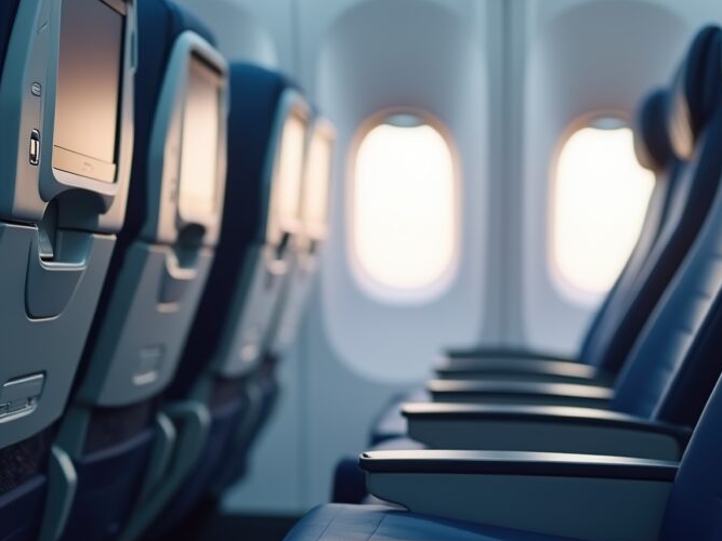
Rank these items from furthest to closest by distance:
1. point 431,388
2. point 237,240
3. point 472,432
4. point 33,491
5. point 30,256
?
point 237,240
point 431,388
point 472,432
point 33,491
point 30,256

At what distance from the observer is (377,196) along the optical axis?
18.4 feet

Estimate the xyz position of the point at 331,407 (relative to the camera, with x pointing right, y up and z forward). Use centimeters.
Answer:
(-14, -64, 534)

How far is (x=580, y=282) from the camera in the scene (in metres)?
5.47

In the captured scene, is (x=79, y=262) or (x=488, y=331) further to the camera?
(x=488, y=331)

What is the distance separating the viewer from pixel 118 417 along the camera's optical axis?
2.24 m

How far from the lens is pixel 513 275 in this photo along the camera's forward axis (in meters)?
5.34

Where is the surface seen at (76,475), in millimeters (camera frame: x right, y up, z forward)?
(-475, -342, 1926)

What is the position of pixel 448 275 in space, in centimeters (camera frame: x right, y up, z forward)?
(42, -2, 549)

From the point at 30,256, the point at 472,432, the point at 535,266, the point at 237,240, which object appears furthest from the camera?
the point at 535,266

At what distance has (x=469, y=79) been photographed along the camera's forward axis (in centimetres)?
532

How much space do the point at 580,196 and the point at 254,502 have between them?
212 cm

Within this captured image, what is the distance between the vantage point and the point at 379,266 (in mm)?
5606

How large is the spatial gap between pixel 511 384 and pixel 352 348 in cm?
261

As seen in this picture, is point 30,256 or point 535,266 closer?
point 30,256

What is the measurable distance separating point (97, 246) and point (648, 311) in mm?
1763

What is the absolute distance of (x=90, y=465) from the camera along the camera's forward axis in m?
2.07

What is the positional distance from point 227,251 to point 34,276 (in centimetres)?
173

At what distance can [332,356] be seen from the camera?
5.33 m

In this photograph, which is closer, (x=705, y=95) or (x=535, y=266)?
(x=705, y=95)

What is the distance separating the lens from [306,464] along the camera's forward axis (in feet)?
17.6

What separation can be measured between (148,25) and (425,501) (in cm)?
105

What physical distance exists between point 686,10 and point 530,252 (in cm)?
129
